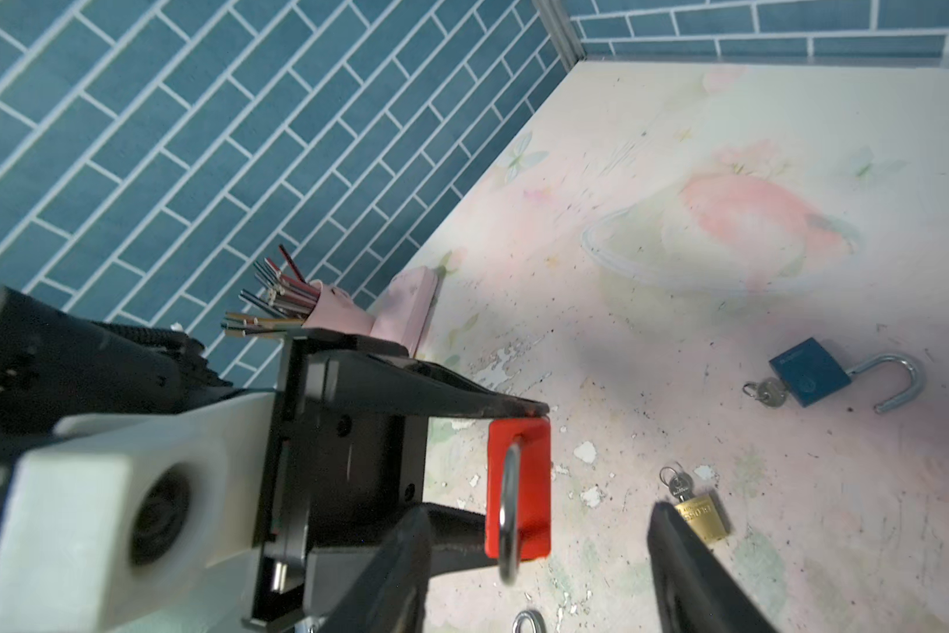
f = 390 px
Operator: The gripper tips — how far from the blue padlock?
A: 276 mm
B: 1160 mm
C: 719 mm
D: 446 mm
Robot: A
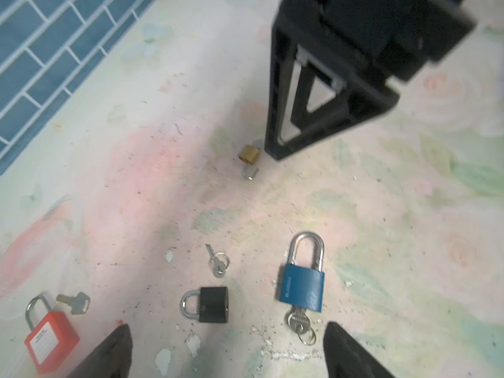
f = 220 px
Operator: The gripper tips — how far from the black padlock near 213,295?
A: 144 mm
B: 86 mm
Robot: A
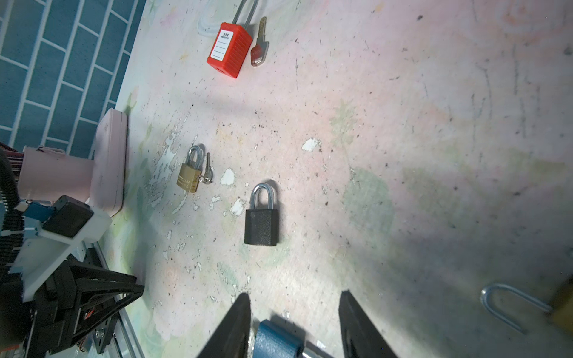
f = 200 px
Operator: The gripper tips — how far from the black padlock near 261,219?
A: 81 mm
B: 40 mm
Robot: A
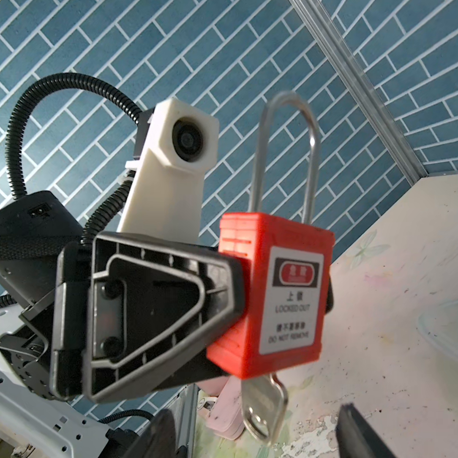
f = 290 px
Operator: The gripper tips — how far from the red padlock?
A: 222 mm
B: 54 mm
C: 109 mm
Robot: B
